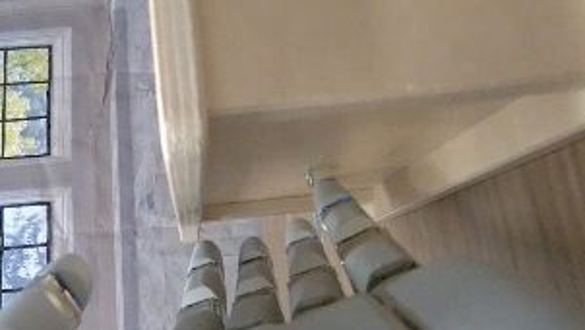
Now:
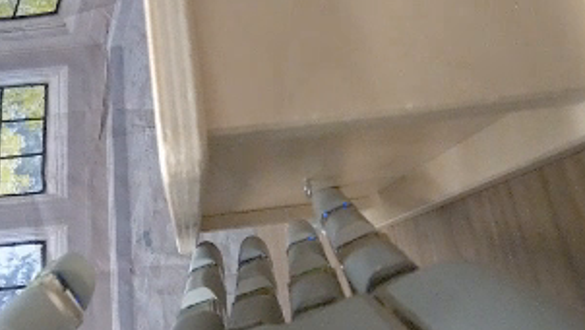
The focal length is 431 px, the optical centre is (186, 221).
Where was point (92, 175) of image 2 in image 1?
[95, 138]
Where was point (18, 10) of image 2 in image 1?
out of view
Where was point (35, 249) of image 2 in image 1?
[41, 210]
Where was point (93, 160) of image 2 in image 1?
[97, 123]
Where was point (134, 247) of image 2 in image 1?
[137, 209]
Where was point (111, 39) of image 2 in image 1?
[114, 1]
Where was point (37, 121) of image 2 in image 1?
[42, 84]
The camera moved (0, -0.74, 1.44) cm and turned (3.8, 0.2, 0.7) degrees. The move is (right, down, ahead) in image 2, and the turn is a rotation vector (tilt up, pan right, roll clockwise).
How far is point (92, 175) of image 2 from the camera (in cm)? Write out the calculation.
Same point in image 1: (95, 138)
Lens distortion: small, but non-square pixels can throw off triangulation
Depth ≈ 62.7 cm
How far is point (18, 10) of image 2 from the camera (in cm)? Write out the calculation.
Same point in image 1: out of view, so can't triangulate
Depth ≈ 70.6 cm
